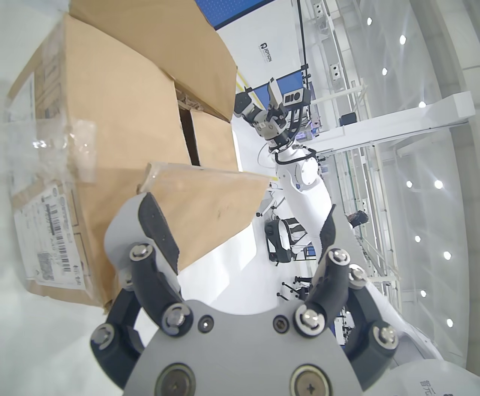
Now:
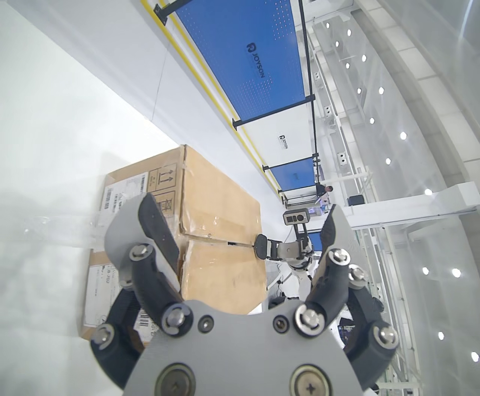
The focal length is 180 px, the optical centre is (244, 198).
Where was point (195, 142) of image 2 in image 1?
hidden
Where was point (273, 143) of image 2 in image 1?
[254, 55]
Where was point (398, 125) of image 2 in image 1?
[397, 26]
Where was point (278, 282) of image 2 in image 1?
[272, 207]
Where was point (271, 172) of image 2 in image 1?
[255, 94]
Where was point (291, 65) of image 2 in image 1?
out of view
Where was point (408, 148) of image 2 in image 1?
[406, 54]
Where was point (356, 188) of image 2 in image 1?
[349, 105]
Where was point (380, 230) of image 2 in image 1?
[370, 149]
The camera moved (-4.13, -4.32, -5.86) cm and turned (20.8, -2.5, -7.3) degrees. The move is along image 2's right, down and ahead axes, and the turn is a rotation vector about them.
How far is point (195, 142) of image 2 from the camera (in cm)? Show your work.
In image 1: hidden, so can't triangulate
Depth by eye ≈ 164.6 cm
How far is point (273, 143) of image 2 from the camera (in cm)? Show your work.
In image 1: (254, 55)
Lens distortion: small
With the camera's turn undone = (254, 55) rotated by (-20.8, 2.5, 7.3) degrees = (271, 142)
Shift in x = 271 - 273 = -2 px, too small to triangulate
Depth by eye ≈ 309.2 cm
